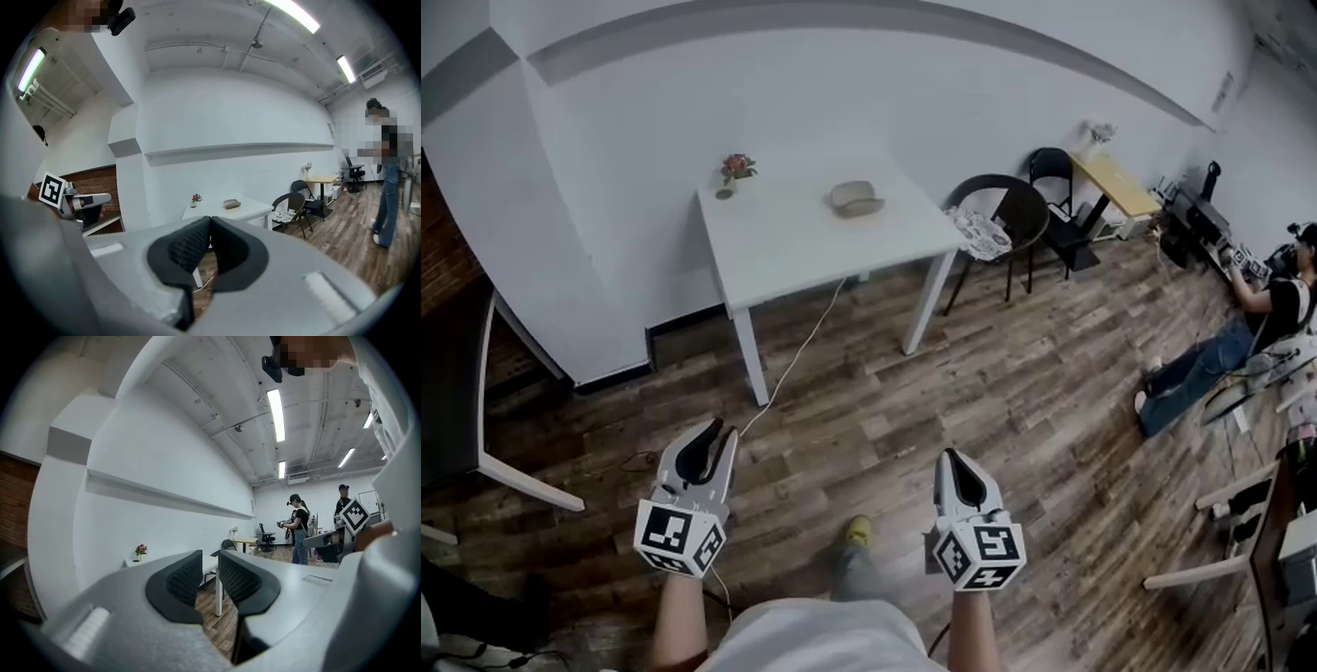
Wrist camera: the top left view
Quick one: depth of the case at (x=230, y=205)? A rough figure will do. About 3 feet.
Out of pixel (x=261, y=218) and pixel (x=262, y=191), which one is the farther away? Looks like pixel (x=262, y=191).
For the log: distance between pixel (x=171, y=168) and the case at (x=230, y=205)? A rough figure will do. roughly 3 feet
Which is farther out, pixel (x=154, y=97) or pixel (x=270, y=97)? The more distant is pixel (x=270, y=97).
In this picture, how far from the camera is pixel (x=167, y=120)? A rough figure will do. Approximately 4 feet.
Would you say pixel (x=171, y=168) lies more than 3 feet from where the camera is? yes
